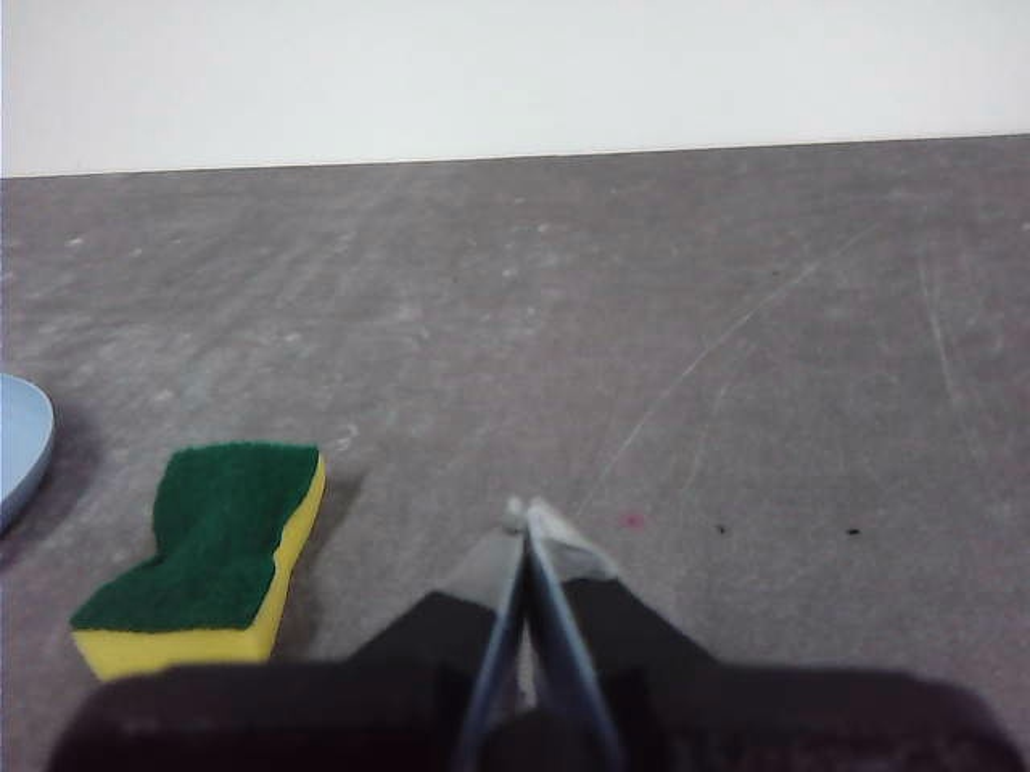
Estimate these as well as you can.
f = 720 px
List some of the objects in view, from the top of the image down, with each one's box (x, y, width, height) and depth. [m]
- light blue plate: [0, 373, 55, 159], 0.393 m
- green and yellow sponge: [71, 442, 254, 238], 0.290 m

